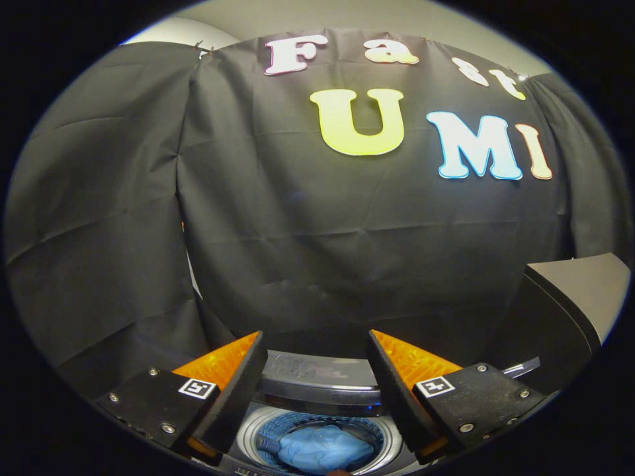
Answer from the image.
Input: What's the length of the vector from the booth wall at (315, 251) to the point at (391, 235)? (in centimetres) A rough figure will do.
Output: 26
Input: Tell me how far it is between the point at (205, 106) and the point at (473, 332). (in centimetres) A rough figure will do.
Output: 150
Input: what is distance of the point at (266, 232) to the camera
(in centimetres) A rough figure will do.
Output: 68
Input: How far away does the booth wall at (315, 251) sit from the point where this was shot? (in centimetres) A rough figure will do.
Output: 71
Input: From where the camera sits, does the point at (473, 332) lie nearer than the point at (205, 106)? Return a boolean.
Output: False
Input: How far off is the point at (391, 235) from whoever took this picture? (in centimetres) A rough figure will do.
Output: 69
